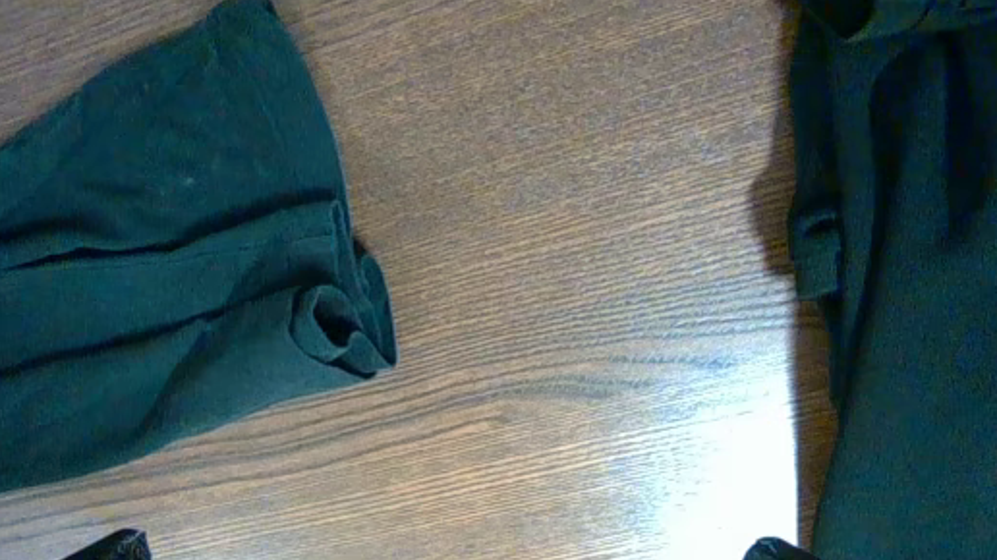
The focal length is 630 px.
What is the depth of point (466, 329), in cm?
27.0
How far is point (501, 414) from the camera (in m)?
0.28
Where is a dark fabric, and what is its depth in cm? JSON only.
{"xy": [120, 290], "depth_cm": 27.9}
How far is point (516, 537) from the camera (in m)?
0.28
